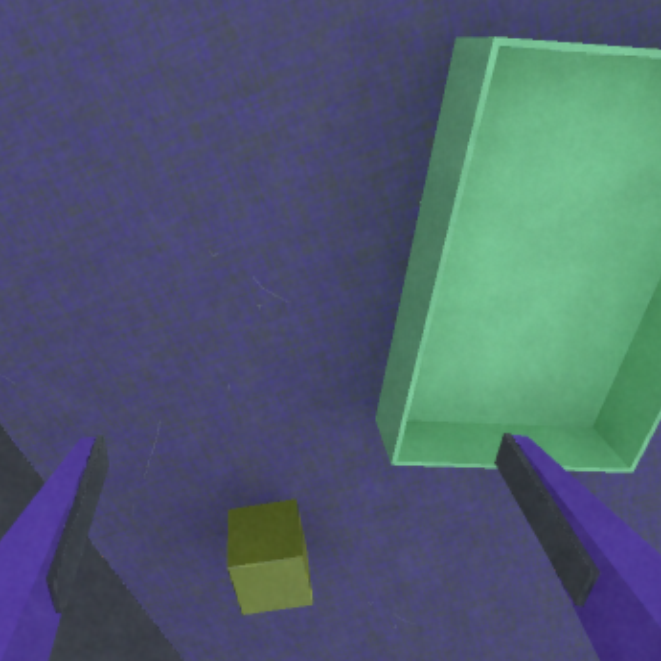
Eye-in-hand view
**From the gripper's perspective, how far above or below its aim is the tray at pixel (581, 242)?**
1.1 centimeters up

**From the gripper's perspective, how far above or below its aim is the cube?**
14.6 centimeters down

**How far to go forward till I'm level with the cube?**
7.5 centimeters

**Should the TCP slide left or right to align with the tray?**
right

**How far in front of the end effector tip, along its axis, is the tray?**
11.4 centimeters

